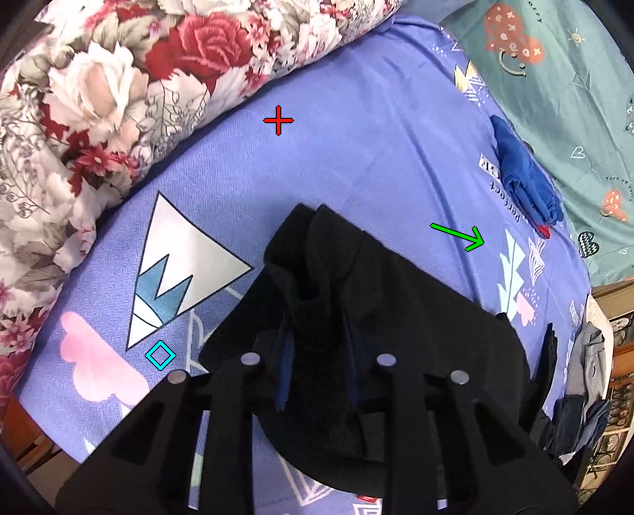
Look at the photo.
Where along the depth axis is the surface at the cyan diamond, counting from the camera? around 5.1 inches
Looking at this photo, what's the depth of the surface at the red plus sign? around 8.1 inches
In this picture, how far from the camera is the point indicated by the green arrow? around 11.0 inches
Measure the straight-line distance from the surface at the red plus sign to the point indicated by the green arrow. around 11.6 inches
